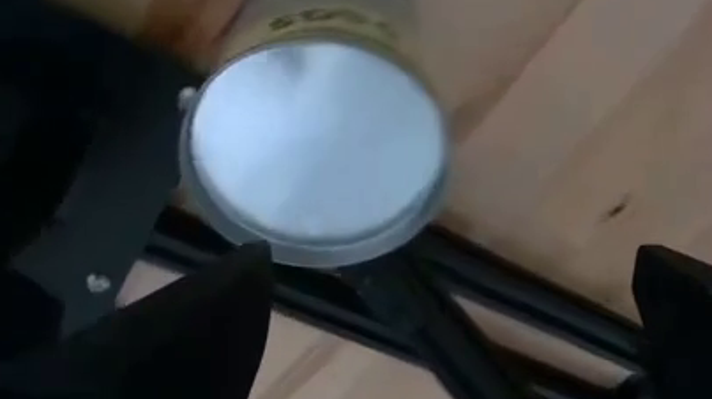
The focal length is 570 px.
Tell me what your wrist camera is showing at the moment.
A round container with a shiny, silvery end facing the camera is near the top middle of the view. Behind it is a pale wooden surface with some rods running across it, and parts of my gripper show along the bottom. The picture is a bit blurry.

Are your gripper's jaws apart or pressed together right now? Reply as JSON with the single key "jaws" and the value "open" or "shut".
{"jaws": "open"}

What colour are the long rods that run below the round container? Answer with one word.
Black

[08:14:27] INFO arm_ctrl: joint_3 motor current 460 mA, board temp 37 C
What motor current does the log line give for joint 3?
460 mA

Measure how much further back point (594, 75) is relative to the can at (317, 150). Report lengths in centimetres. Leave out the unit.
8.9

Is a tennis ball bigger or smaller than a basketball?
A tennis ball is smaller than a basketball.

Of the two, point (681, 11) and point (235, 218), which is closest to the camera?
point (235, 218)

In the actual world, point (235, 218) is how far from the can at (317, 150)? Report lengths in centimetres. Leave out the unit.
3.2

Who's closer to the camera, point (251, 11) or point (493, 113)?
point (251, 11)

